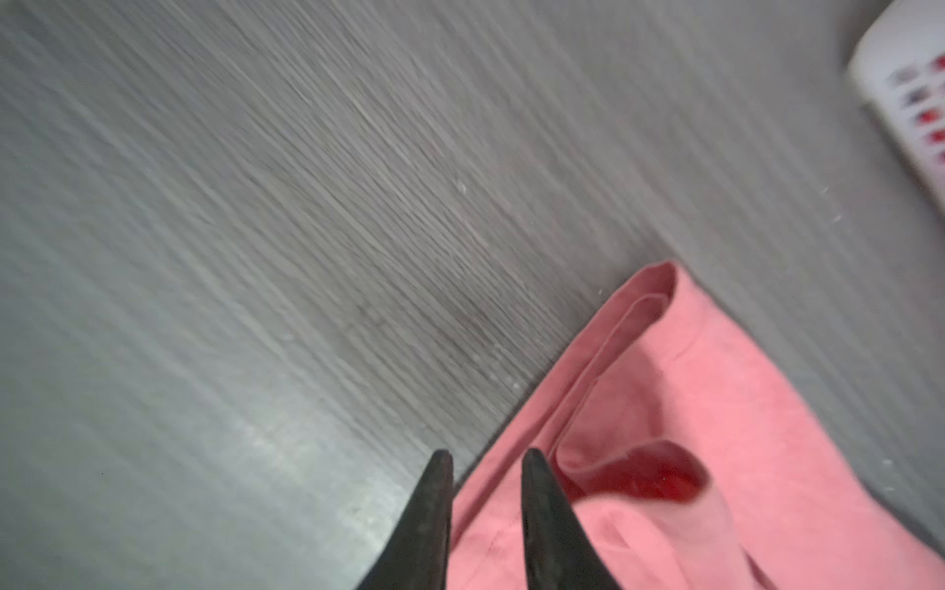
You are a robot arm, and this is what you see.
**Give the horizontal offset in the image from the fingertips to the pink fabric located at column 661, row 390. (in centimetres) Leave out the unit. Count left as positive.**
-7.1

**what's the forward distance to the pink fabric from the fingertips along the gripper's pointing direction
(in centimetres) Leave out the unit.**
3.6

